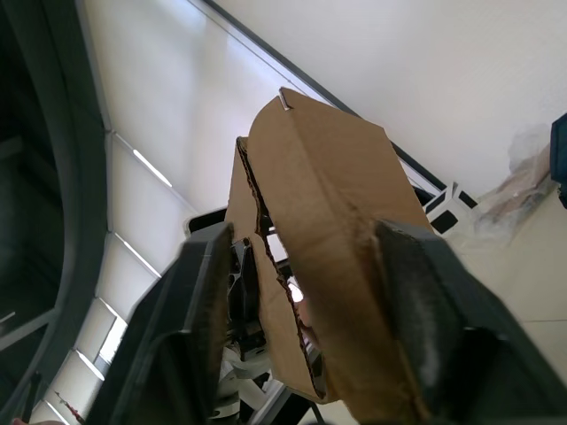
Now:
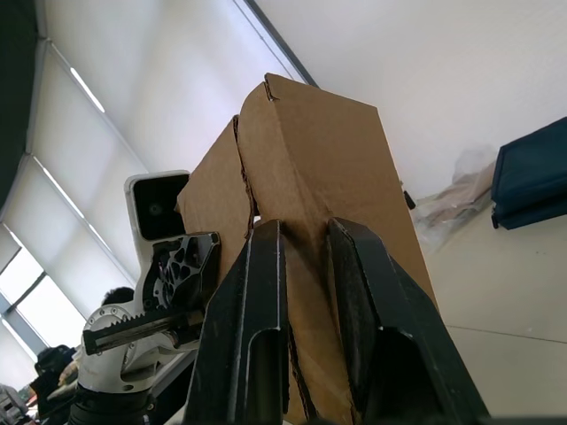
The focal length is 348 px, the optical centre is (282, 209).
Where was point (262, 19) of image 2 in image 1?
[286, 65]
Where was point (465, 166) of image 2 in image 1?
[520, 152]
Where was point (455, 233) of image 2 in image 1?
[524, 223]
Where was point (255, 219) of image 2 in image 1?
moved
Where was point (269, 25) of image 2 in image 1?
[293, 68]
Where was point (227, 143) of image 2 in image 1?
moved
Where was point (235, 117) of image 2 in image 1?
moved
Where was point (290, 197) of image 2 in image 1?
moved
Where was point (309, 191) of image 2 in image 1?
moved
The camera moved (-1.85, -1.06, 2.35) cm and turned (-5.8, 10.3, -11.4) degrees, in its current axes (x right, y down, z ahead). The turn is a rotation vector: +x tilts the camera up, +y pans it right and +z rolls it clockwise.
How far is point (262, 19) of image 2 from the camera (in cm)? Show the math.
In image 1: (286, 65)
Lens distortion: small
Without the rotation = (286, 65) rotated by (5.8, -10.3, 11.4) degrees = (256, 18)
Shift in x = 256 − 262 = -6 px, too small to triangulate
Depth by eye ≈ 99.7 cm
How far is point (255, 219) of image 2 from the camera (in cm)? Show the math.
In image 1: it moved, so can't triangulate
Depth by eye ≈ 11.8 cm
